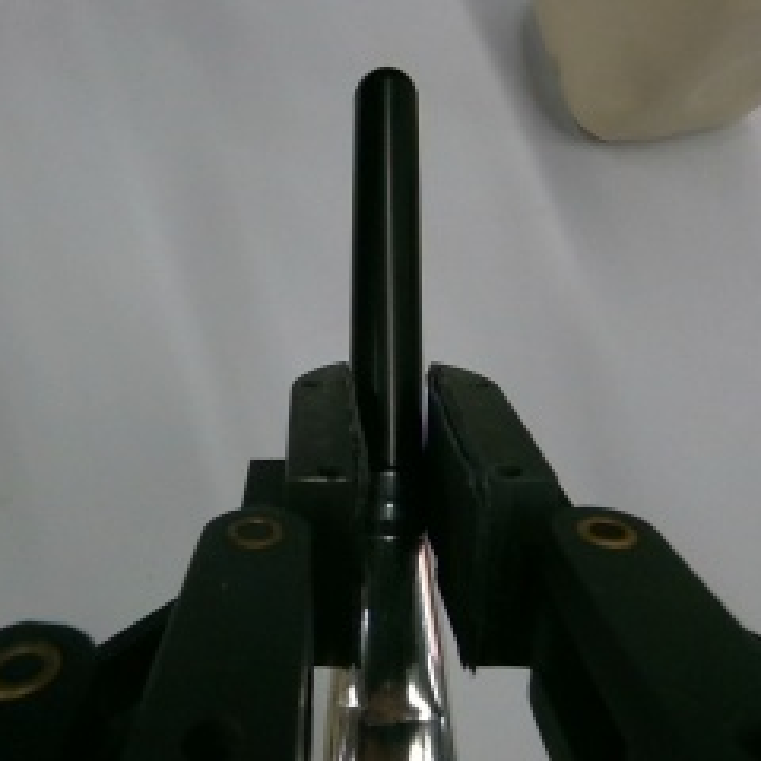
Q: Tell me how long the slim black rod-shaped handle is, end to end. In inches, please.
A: around 2.2 inches
